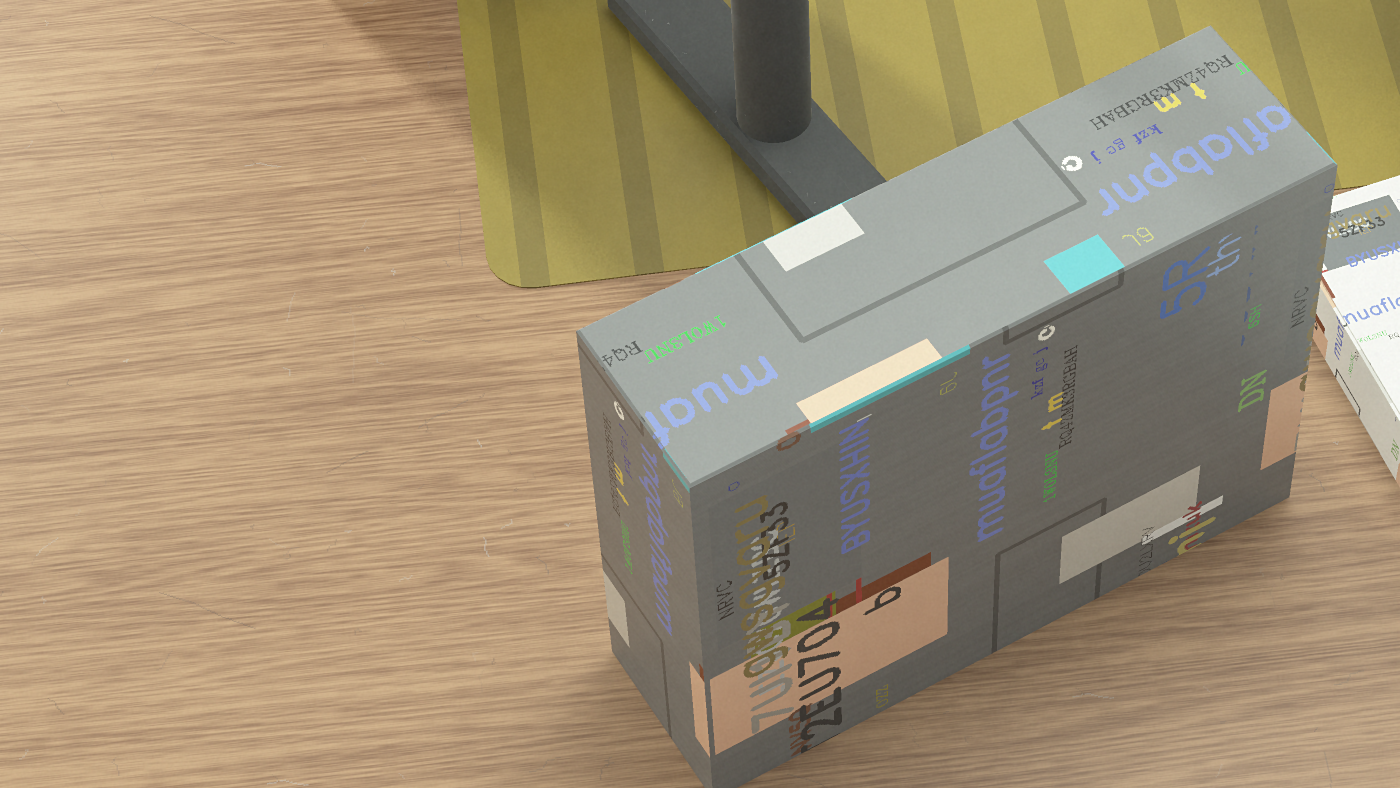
> What's the camera's distance to the spot at pixel [1397, 412]?
A. 81.0 in
B. 45.0 in
C. 24.9 in
B. 45.0 in
> what's the real distance the spot at pixel [1152, 325] to the box near [955, 405]
A. 1.4 in
B. 2.6 in
B. 2.6 in
> Can you estimate how far the spot at pixel [358, 151] is from the spot at pixel [1343, 189]?
A. 23.3 in
B. 77.3 in
C. 42.4 in
D. 12.8 in
D. 12.8 in
> the depth at the box near [955, 405]?
A. 69.2 in
B. 119.8 in
C. 40.0 in
C. 40.0 in
